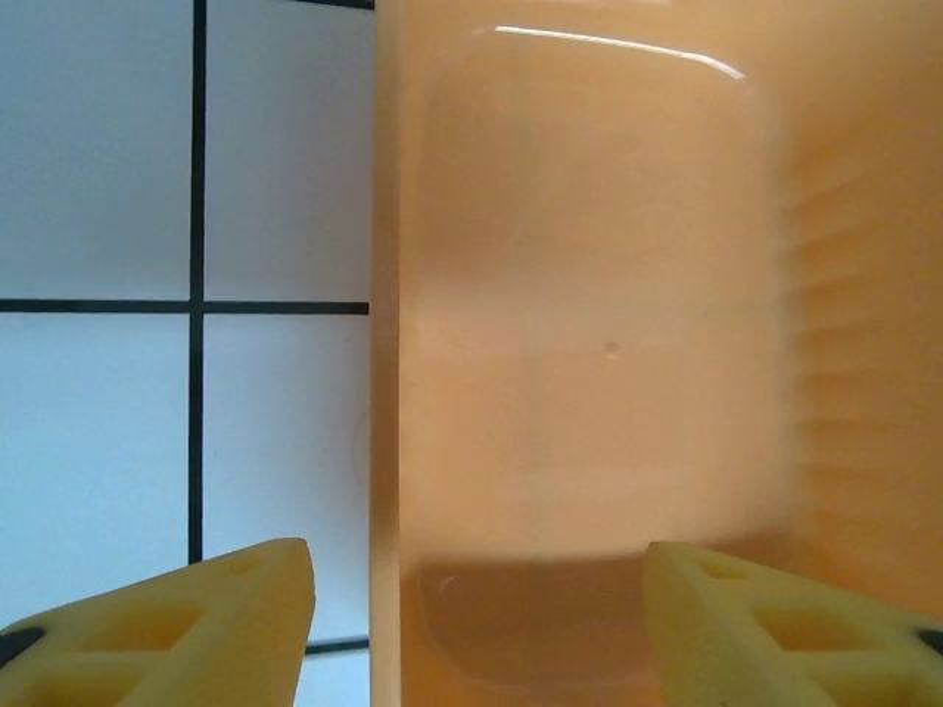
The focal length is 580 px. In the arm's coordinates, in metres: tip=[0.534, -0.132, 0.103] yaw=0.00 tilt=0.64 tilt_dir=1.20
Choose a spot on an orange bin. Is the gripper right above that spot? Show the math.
Orange bin: at (659, 239)
Going straight down, the gripper lands at: (403, 508)
Offset right in the picture ≈ 0.086 m
Offset up in the picture ≈ 0.088 m
Picture right, in the arm's axes = (cos(yaw), sin(yaw)) = (cos(0.00), sin(0.00)) = (1.000, 0.000)
Picture up, in the arm's axes = (-sin(yaw), cos(yaw)) = (0.000, 1.000)
Move = offset right * picture right + offset up * picture up = 0.086 * (1.000, 0.000) + 0.088 * (0.000, 1.000) = (0.086, 0.088) m
Target = tip + move = (0.534, -0.132) + (0.086, 0.088) = (0.620, -0.044) m
Distance to move = sqrt(0.086^2 + 0.088^2) = 0.123 m
Lined up (within 0.02 m)? 0.123 >= 0.02, so no
